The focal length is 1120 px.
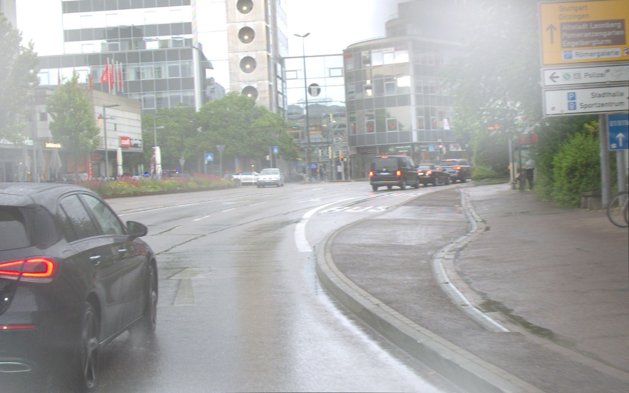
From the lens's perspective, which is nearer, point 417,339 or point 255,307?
point 417,339

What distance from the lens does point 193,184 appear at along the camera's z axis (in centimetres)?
7501

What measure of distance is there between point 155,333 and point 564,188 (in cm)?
2491

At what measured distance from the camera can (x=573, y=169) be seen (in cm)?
3198

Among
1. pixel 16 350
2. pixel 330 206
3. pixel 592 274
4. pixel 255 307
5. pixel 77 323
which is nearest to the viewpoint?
pixel 16 350

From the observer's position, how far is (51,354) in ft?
21.4

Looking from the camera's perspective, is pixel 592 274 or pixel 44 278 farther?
pixel 592 274

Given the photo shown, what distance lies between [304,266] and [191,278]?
6.85ft

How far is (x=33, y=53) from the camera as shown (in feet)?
215

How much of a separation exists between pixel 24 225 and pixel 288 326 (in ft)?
15.5

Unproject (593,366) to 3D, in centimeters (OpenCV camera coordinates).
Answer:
(193, 119, 771)

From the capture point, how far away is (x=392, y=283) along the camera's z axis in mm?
12870

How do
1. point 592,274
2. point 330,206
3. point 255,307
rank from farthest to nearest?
1. point 330,206
2. point 592,274
3. point 255,307

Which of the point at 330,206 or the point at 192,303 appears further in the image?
the point at 330,206

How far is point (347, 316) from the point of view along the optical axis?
11.1 meters

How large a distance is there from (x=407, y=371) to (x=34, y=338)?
9.89 ft

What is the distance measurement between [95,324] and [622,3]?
76.7 ft

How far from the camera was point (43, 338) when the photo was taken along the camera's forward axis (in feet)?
21.5

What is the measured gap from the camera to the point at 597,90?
2761 cm

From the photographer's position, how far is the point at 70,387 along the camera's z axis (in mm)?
6892

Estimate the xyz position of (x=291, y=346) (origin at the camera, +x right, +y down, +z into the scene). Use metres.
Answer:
(-0.18, 1.30, 9.52)

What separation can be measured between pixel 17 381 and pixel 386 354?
3607mm

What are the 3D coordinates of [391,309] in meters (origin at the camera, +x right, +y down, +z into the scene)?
(0.76, 1.11, 10.73)
